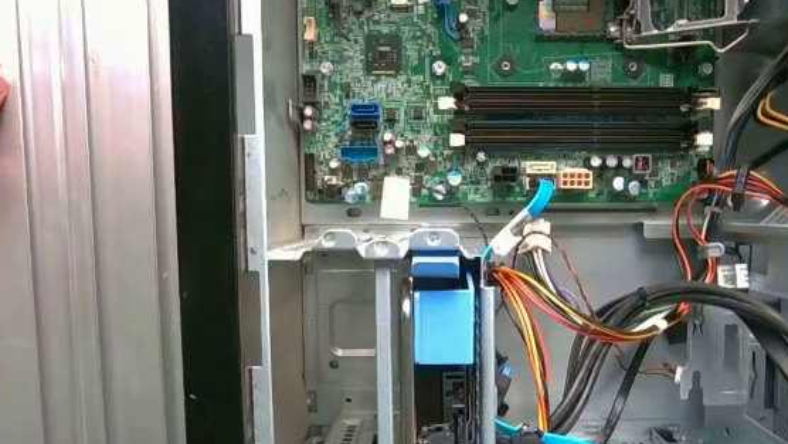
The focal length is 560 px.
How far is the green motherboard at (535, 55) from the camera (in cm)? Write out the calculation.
True size: about 24.5 cm
Endpoints: (304, 55), (713, 55)
Size in pixels = 713 - 304 = 409 px
Distance = focal length * true size / size in pixels = 560 * 24.5 / 409 = 33.5 cm
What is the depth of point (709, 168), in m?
0.329
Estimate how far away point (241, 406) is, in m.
0.184
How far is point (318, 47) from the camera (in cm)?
33.2
